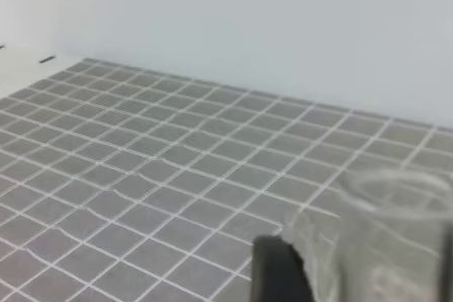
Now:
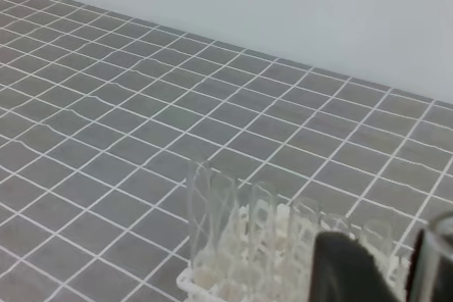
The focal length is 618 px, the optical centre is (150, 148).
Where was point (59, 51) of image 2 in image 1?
[122, 115]
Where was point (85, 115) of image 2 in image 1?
[152, 179]
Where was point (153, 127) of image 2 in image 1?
[226, 187]
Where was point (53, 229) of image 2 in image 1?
[128, 301]
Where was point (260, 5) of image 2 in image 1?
[329, 57]
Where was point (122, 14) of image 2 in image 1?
[182, 76]
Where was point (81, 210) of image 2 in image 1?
[155, 280]
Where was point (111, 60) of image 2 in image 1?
[175, 121]
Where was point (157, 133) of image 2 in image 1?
[230, 194]
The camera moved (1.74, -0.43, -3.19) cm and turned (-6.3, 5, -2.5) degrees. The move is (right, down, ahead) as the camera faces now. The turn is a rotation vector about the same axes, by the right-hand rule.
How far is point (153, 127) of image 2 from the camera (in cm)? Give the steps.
In image 1: (226, 187)
Lens distortion: small
Without the rotation = (226, 187) rotated by (6.3, -5, 2.5) degrees = (171, 121)
Parallax in x = 171 - 153 = 18 px
Pixels from centre = 171 - 150 = 21 px
Depth = (focal length * move right - pixels from centre * move ahead) / parallax = (618 * 1.74 - 21 * (-3.19)) / 18 = (1075.32 - (-66.99)) / 18 = 1142.31 / 18 = 63.5 cm
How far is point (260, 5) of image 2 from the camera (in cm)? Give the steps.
In image 1: (329, 57)
Lens distortion: small
Without the rotation = (329, 57) rotated by (6.3, -5, 2.5) degrees = (280, -4)
Parallax in x = 280 - 260 = 20 px
Pixels from centre = 280 - 150 = 130 px
Depth = (focal length * move right - pixels from centre * move ahead) / parallax = (618 * 1.74 - 130 * (-3.19)) / 20 = (1075.32 - (-414.7)) / 20 = 1490.02 / 20 = 74.5 cm
